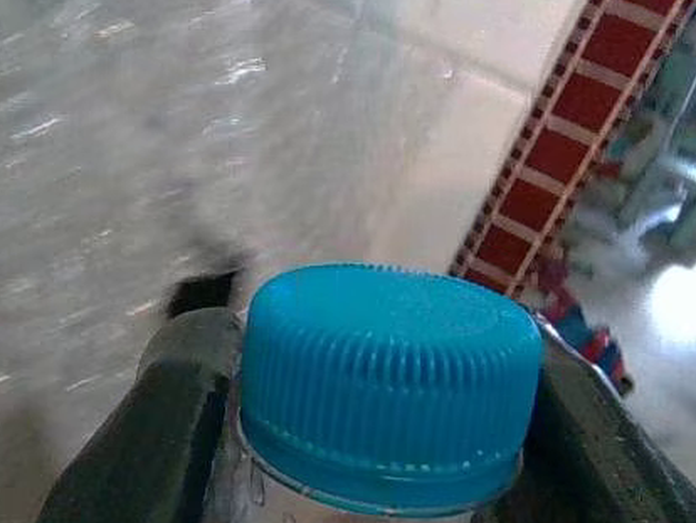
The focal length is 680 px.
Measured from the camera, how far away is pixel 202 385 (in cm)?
6.9

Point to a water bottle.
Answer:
(382, 401)

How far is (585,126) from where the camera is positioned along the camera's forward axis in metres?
0.54

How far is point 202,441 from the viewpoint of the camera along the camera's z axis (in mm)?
62

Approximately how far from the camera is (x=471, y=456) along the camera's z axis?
0.06 m

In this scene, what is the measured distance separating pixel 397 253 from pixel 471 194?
86 mm

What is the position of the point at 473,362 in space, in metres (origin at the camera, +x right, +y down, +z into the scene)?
(0.011, 0.009, 0.061)

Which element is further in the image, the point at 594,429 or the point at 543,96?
the point at 543,96

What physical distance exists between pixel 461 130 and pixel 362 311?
520 mm

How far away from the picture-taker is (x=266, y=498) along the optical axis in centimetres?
6.8

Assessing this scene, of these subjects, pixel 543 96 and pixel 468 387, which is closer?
pixel 468 387

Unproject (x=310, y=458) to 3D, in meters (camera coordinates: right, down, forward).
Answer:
(-0.003, 0.018, 0.062)

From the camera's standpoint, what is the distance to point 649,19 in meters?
0.50

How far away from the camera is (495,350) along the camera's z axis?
0.06 m

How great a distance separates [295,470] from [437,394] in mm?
16

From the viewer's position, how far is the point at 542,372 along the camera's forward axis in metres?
0.07

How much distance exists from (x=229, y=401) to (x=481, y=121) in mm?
518
